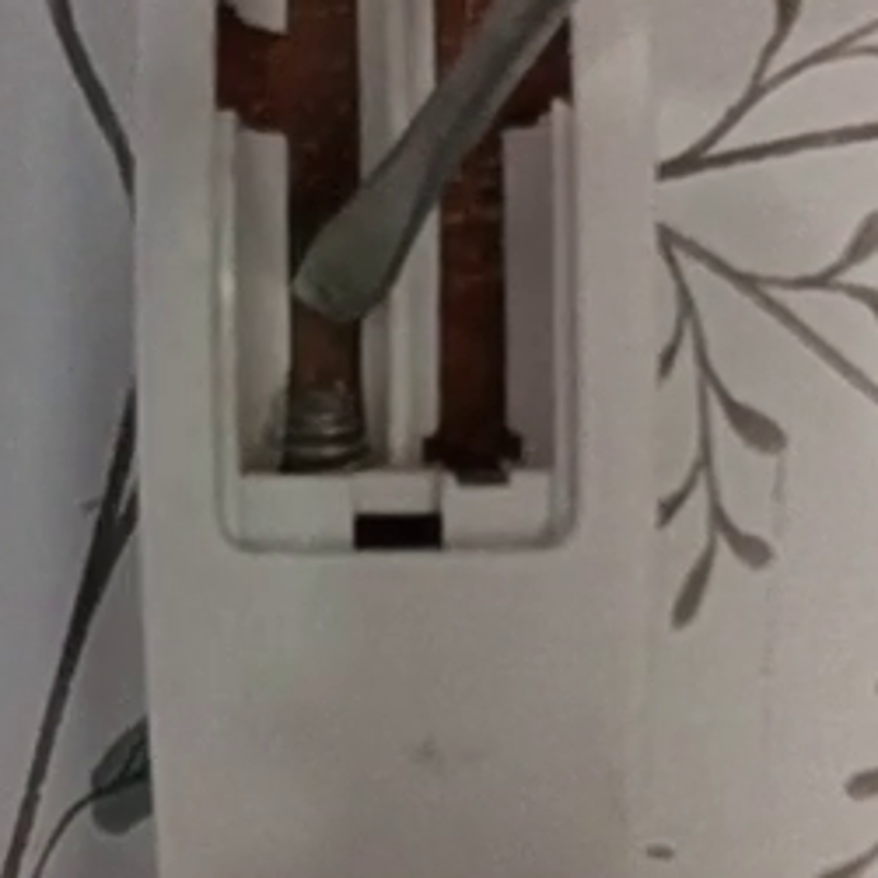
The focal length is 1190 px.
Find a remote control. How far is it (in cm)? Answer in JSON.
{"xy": [393, 774], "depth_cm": 7.8}
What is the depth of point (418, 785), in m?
0.08
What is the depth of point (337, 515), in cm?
7.9
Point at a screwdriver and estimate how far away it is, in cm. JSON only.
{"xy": [463, 75], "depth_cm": 7.8}
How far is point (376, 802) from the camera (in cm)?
7.8
